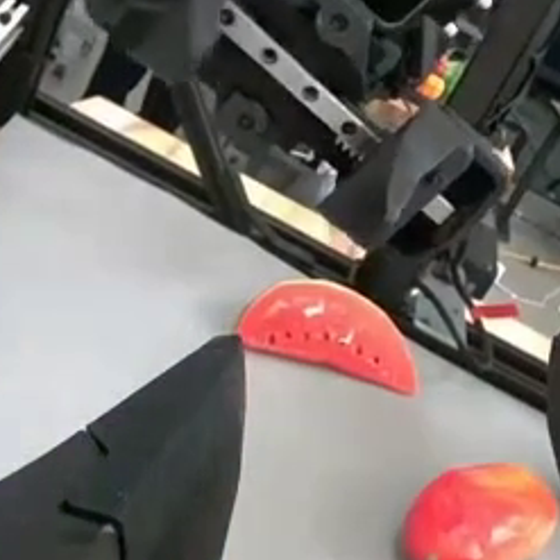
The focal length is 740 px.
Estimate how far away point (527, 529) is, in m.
0.40
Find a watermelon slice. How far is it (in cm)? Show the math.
Pixel: (314, 323)
Edges: (251, 304), (408, 350)
Apparent span = sqrt((408 - 251)^2 + (350 - 304)^2) = 164 px
True span: about 12.7 cm
Depth = focal length * true span / apparent span = 740 * 12.7 / 164 = 57.3 cm
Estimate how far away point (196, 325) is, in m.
0.51
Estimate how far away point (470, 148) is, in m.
0.28
